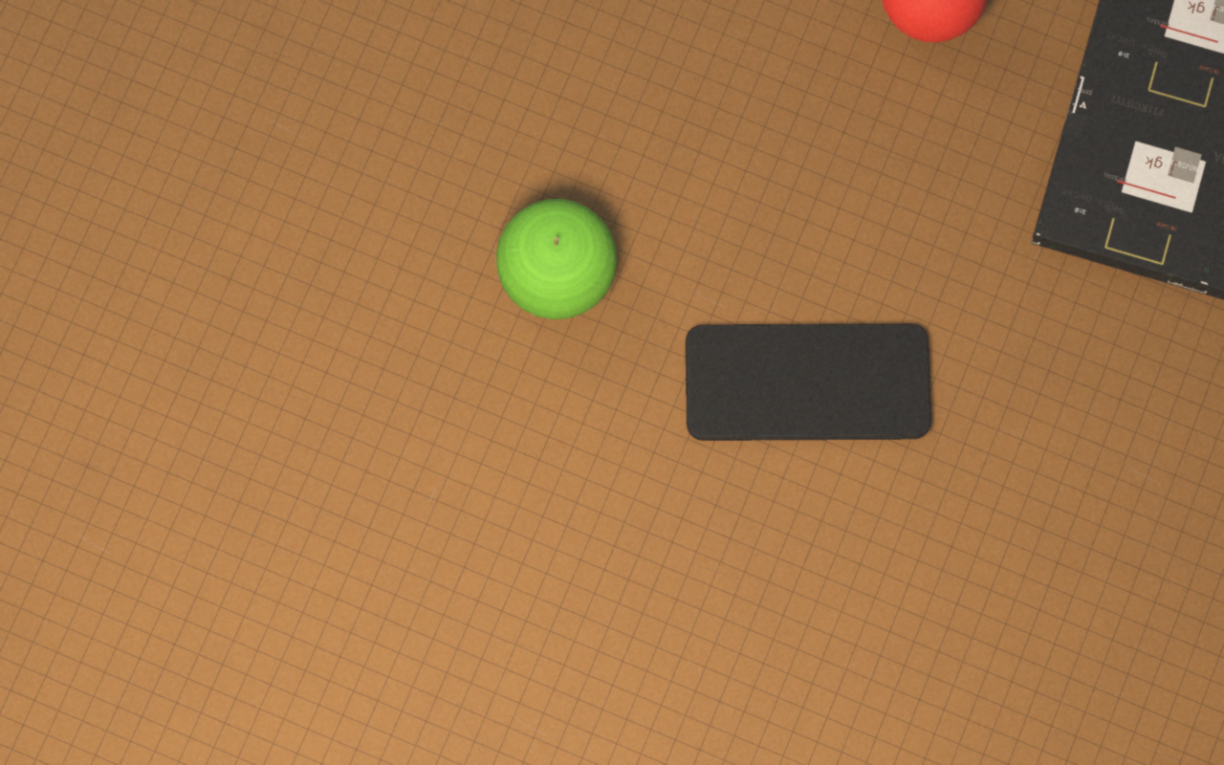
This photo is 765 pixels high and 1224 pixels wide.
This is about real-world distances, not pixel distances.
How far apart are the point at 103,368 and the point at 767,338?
17.06 inches

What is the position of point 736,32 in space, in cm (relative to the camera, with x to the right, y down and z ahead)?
(8.4, -23.5, 205.8)

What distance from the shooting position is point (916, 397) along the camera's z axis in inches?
78.38

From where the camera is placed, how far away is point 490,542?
1.972m

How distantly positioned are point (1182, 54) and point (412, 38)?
51.4cm

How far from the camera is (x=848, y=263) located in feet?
6.629

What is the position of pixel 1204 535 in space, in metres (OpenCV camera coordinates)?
(0.383, 0.099, 1.980)

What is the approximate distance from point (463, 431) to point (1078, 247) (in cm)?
42.0

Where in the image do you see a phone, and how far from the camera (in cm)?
[807,382], 199.2 cm

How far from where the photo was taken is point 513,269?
1954 millimetres

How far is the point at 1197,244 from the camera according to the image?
200.6 centimetres

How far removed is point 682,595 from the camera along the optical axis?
1.966 metres

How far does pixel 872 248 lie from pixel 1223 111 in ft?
0.821

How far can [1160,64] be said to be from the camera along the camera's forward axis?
2036mm

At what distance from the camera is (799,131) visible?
2.042 meters
